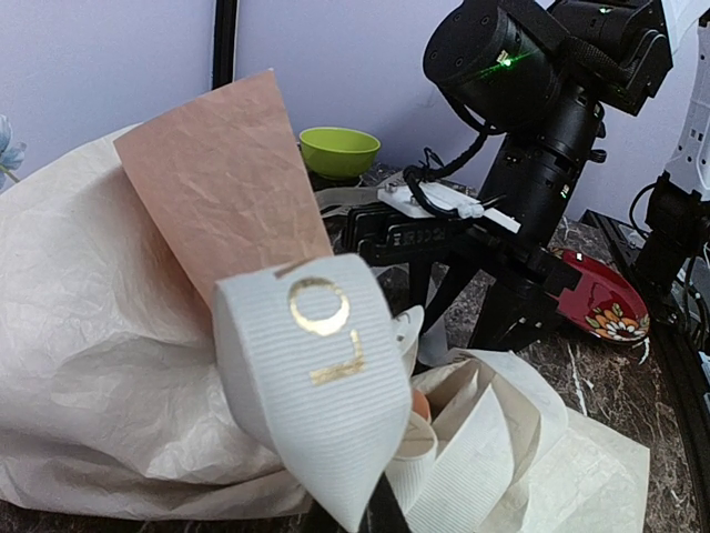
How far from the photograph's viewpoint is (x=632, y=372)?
27.6 centimetres

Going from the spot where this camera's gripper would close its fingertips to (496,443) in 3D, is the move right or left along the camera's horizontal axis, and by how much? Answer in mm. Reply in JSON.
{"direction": "right", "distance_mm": 49}

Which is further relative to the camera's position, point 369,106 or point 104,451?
point 369,106

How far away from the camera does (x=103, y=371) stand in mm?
117

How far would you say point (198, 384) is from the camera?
151mm

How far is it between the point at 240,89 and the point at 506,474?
138mm

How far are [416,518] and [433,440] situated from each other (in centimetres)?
2.5

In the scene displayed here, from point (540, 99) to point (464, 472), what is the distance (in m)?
0.180

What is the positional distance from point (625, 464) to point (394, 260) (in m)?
0.144

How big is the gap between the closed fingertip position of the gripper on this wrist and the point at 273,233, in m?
0.070

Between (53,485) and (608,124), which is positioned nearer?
(53,485)

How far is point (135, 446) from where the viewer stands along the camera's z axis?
12.1cm

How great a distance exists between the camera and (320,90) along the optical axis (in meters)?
0.645

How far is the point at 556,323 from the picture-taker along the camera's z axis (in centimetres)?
20.9

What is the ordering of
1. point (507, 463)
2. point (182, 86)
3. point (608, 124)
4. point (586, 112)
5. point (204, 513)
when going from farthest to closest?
point (182, 86), point (608, 124), point (586, 112), point (204, 513), point (507, 463)

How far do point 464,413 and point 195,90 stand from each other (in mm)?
710

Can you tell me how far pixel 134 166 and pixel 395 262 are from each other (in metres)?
0.123

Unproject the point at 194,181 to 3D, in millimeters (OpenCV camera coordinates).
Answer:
(-43, -25, 102)

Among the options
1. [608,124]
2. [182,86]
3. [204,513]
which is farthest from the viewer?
[182,86]

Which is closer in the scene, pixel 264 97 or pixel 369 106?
pixel 264 97

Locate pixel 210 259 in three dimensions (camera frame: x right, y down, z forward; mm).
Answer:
(-43, -3, 115)

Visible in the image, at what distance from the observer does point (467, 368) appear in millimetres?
162

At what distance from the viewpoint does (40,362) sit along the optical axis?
3.88 inches

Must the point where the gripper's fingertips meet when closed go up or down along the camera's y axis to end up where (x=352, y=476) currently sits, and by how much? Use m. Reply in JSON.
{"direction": "up", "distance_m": 0.019}

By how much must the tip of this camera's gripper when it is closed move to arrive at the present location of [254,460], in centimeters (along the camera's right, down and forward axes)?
(-4.3, 3.2, 6.0)

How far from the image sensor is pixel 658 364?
0.285m

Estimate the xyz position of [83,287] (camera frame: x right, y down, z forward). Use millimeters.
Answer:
(-96, 7, 117)
